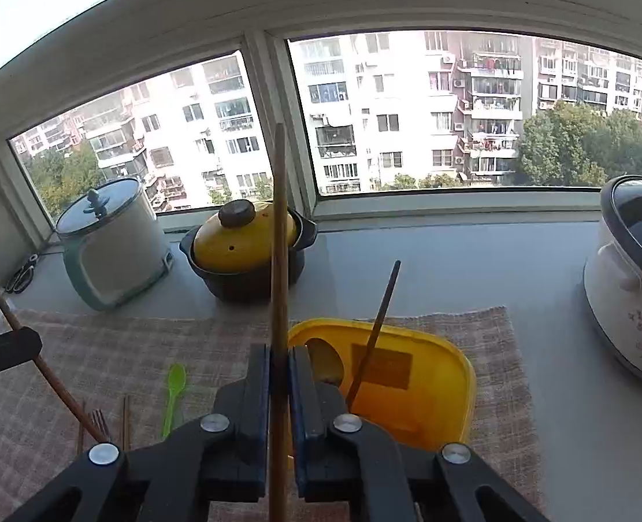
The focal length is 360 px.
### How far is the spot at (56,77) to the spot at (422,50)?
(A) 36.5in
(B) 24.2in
(B) 24.2in

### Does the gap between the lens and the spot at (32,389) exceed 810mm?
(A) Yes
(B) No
(B) No

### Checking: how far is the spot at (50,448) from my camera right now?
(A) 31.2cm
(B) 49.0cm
(A) 31.2cm

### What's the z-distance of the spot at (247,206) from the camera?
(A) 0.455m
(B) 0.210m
(A) 0.455m

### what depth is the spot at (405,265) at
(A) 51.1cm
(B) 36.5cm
(A) 51.1cm

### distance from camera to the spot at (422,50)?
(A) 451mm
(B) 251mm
(A) 451mm

